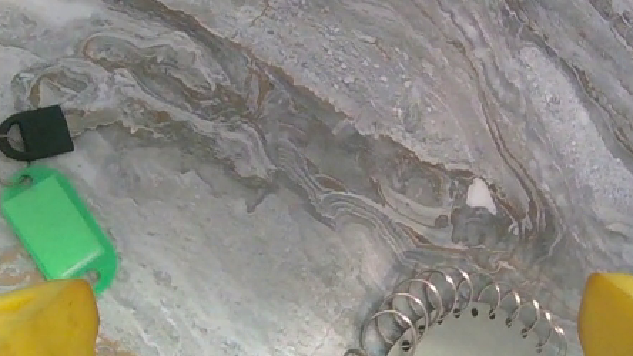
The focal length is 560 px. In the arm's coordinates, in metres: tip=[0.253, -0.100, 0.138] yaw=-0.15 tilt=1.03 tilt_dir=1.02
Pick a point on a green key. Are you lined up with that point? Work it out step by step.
Green key: at (43, 207)
Spot straight below the gripper: (134, 340)
Error right in the image ≈ -0.037 m
Error up in the image ≈ 0.040 m
Image right, in the arm's axes = (cos(yaw), sin(yaw)) = (cos(-0.15), sin(-0.15)) = (0.989, -0.149)
Image up, in the arm's axes = (-sin(yaw), cos(yaw)) = (0.149, 0.989)
Move = error right · image right + error up · image up = -0.037 · (0.989, -0.149) + 0.040 · (0.149, 0.989) = (-0.031, 0.045) m
Target = tip + move = (0.253, -0.100) + (-0.031, 0.045) = (0.222, -0.055) m
Length of the move = √((-0.031)² + 0.045²) = 0.055 m
Lined up (within 0.02 m)? 0.055 ≥ 0.02, so no
